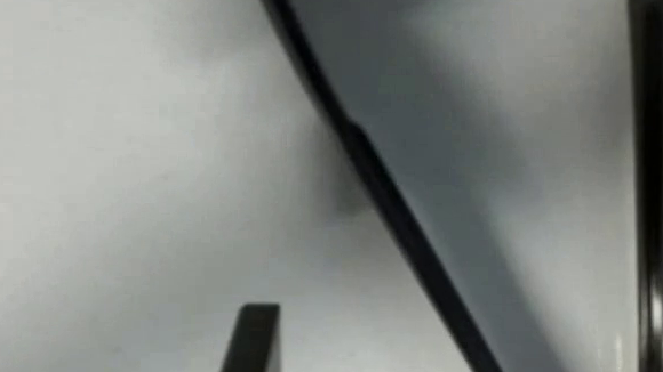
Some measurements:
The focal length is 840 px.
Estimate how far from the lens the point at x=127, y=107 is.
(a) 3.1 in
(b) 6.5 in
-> b
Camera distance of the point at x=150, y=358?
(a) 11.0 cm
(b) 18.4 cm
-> b
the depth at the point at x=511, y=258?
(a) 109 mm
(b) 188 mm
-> b
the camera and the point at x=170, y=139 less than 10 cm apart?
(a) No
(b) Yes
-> a
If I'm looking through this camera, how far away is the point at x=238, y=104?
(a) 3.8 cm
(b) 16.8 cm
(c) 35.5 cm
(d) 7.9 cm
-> b
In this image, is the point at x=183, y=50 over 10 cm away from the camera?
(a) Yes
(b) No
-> a
